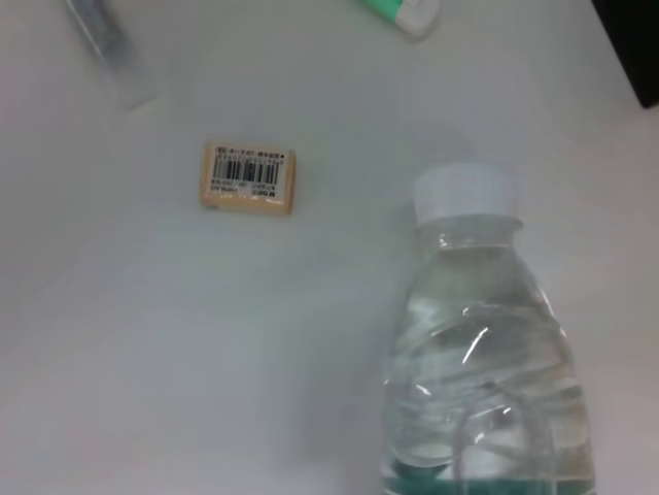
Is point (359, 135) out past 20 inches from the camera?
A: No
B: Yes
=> A
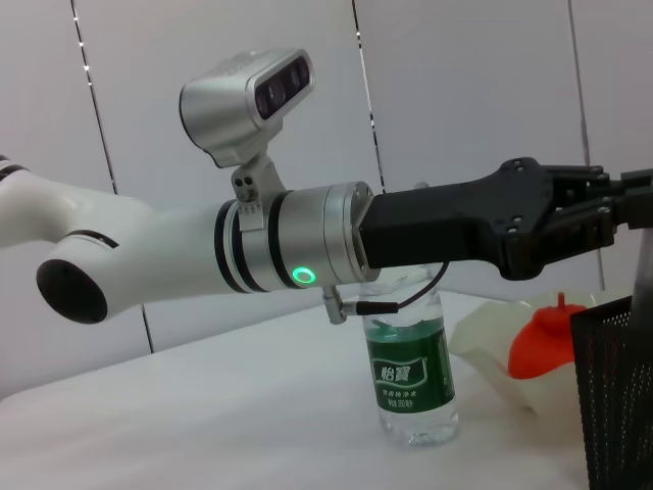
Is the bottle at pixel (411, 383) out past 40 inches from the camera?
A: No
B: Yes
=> A
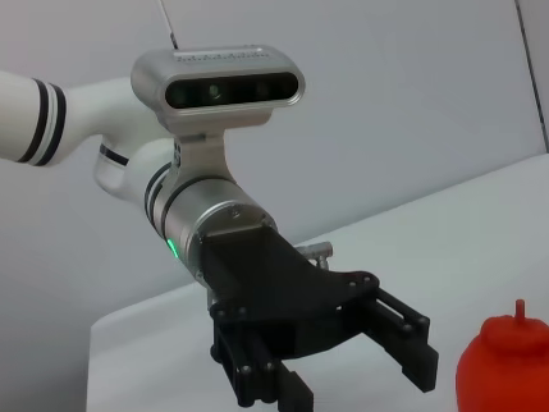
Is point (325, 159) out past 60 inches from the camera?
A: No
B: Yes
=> A
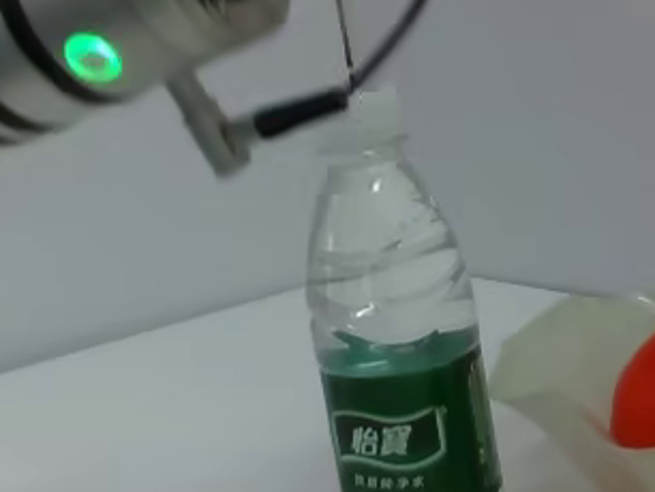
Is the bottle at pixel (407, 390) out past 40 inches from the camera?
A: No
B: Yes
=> A
